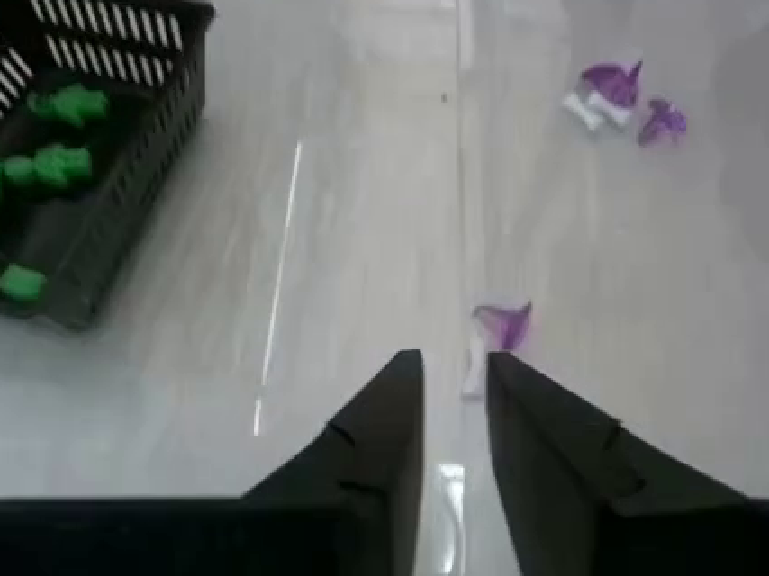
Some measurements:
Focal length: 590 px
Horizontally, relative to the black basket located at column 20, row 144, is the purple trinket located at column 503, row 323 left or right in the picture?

right

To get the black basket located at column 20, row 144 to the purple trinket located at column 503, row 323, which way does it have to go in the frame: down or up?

down

